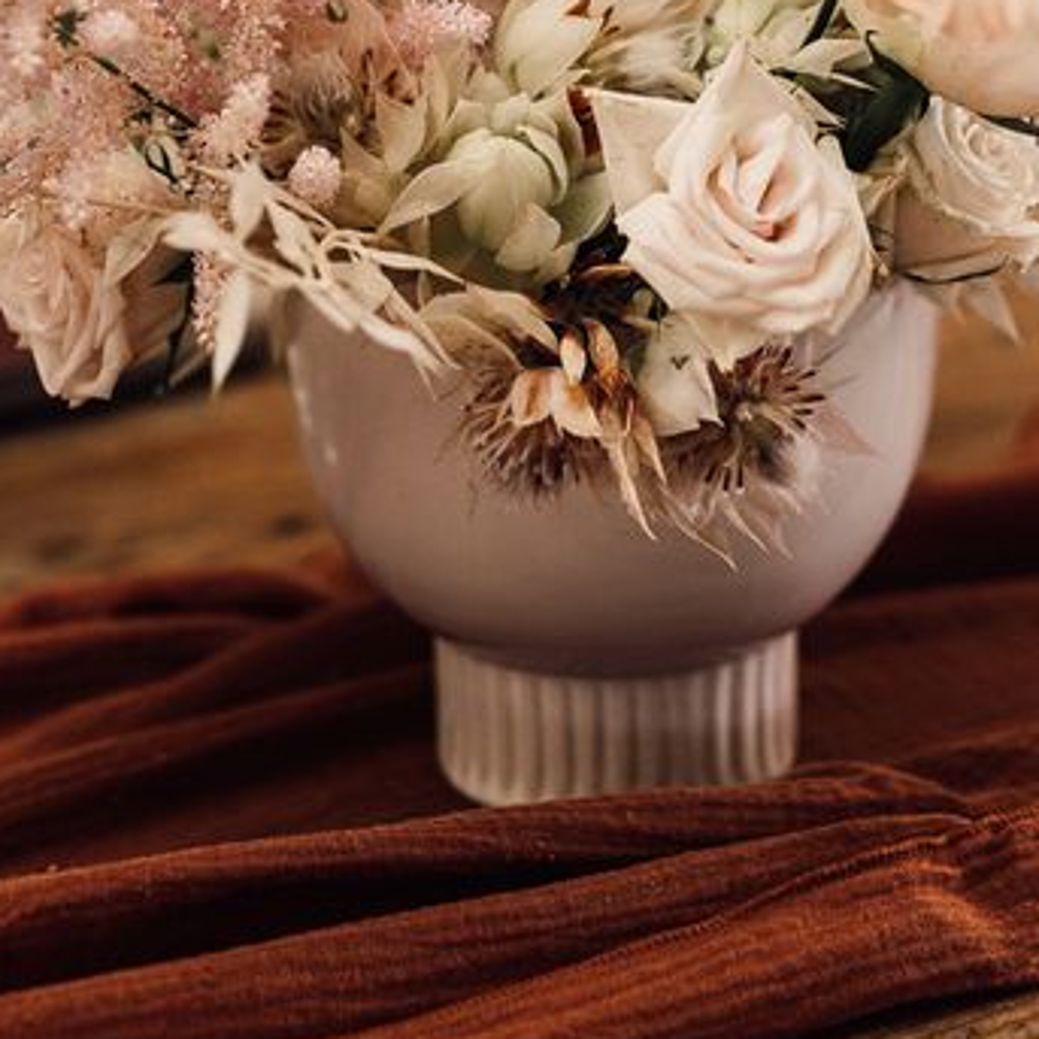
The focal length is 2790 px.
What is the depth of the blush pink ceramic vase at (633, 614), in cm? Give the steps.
Edge pixels: (291, 391), (935, 391)
True size: about 18.3 cm
Apparent size = 935 - 291 = 644 px
Depth = focal length * true size / apparent size = 2790 * 18.3 / 644 = 79.3 cm
